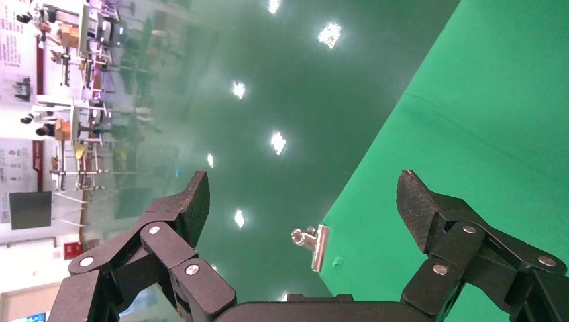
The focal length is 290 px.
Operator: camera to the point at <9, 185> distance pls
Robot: About 446.0 centimeters
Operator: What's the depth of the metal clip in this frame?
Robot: About 47.3 centimeters
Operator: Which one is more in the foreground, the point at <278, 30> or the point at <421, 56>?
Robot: The point at <421, 56>
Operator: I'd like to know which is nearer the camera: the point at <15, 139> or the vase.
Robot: I don't see the vase anywhere in the frame.
